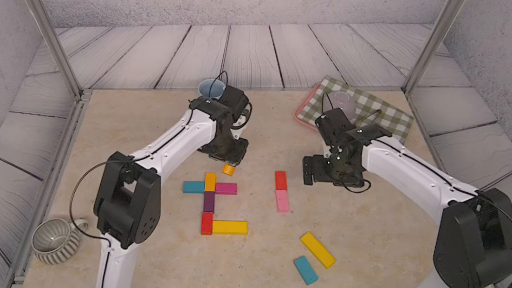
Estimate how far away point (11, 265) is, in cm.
90.1
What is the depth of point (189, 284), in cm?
82.6
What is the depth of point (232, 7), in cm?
104.0
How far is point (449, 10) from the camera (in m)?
1.014
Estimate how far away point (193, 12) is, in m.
1.049
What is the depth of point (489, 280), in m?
0.459
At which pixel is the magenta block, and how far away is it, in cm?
(222, 188), 98.4 cm
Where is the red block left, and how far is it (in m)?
(206, 218), 0.933 m
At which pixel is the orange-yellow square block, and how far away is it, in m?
(210, 176), 1.005 m
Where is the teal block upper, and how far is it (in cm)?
(189, 186), 98.1 cm
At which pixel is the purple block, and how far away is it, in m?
(209, 196), 0.962 m
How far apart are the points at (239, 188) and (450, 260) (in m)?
0.572
